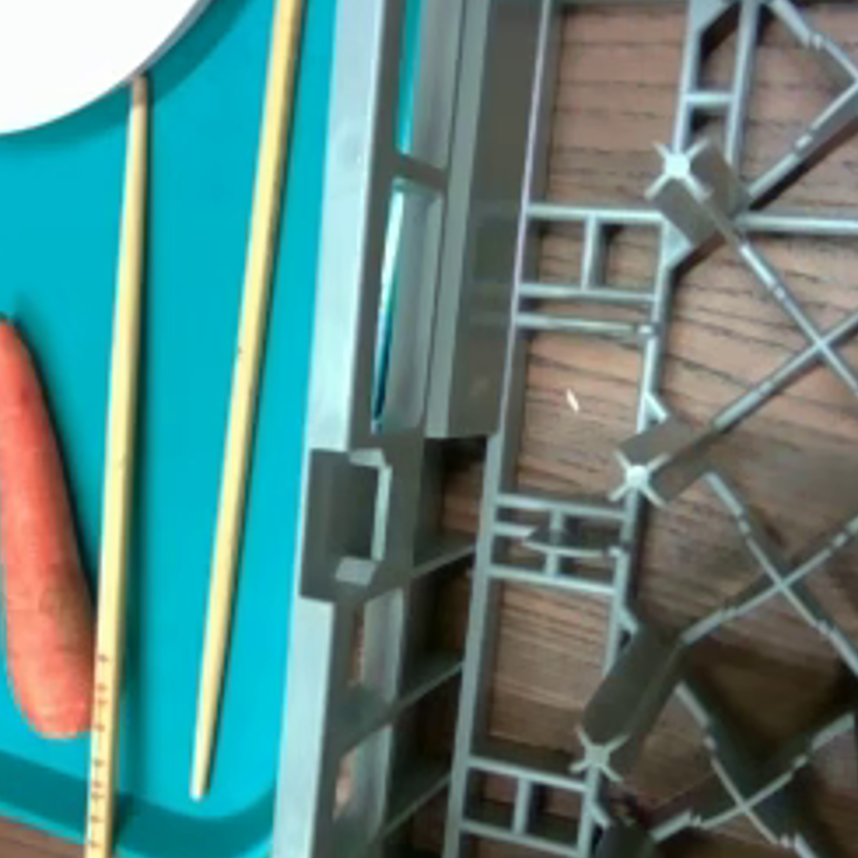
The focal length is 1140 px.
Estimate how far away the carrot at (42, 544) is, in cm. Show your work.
True size: about 11.9 cm
Opposite edges: (27, 349), (57, 737)
Size in pixels = sqrt((57 - 27)^2 + (737 - 349)^2) = 389 px
Depth = focal length * true size / size in pixels = 1140 * 11.9 / 389 = 34.9 cm
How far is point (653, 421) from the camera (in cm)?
27.3
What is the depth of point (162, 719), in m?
0.357
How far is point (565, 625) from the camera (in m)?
0.297
